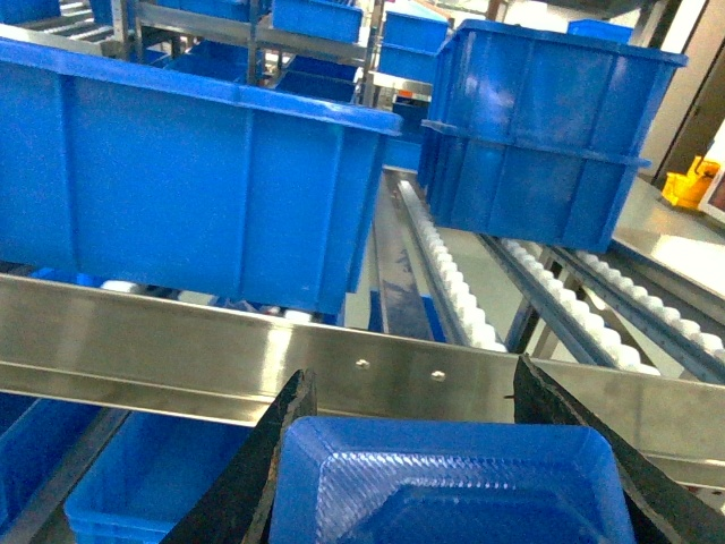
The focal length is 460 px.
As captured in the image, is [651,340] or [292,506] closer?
[292,506]

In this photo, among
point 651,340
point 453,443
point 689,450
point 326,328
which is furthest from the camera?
point 651,340

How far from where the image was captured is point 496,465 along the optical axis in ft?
0.201

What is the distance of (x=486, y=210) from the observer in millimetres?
786

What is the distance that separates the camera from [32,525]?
69.0 centimetres

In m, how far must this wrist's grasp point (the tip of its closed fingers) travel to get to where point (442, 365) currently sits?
0.247

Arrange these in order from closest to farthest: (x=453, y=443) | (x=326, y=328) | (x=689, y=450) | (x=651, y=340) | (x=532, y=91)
(x=453, y=443), (x=326, y=328), (x=689, y=450), (x=651, y=340), (x=532, y=91)

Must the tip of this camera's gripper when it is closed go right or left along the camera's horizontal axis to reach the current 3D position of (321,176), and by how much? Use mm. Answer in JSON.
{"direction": "left", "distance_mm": 46}

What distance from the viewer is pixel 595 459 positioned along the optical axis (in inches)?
2.53

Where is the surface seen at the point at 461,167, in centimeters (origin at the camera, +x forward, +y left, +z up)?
(75.7, -14.6, 19.0)

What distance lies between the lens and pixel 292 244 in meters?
0.359

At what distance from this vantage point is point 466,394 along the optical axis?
0.349 metres

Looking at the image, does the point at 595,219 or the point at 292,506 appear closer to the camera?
the point at 292,506

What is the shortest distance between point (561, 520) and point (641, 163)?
81.4cm

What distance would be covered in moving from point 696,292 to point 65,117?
0.762 m

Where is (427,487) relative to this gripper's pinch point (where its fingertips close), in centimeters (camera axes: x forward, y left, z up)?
(-4.1, 0.2, -0.4)

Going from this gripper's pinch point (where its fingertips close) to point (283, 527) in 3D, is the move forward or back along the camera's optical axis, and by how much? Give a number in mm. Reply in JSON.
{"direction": "back", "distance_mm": 33}

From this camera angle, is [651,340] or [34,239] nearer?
[34,239]

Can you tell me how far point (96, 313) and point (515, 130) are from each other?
64.8 cm

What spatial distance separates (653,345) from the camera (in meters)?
0.575

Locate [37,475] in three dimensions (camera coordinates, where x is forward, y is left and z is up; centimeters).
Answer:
(75.1, 55.0, -31.9)

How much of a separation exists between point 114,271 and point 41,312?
6.4 centimetres

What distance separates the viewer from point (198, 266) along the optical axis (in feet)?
1.201

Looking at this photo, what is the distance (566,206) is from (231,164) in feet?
2.064

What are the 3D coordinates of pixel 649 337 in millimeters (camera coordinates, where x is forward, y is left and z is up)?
(594, -360, -72)

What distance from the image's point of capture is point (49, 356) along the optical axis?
1.087 ft

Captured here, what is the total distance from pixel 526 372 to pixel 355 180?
0.265m
